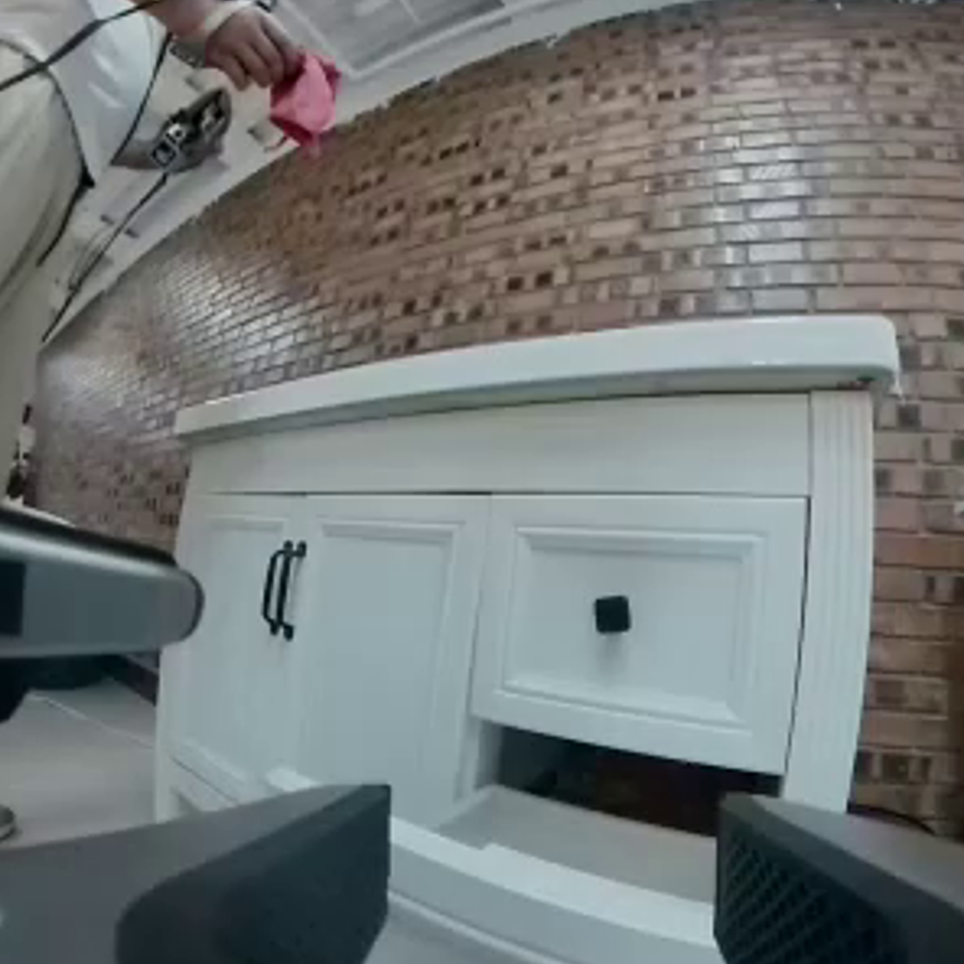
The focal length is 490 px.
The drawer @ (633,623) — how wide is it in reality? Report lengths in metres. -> 0.281m.
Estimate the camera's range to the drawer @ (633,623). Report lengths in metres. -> 0.411m.
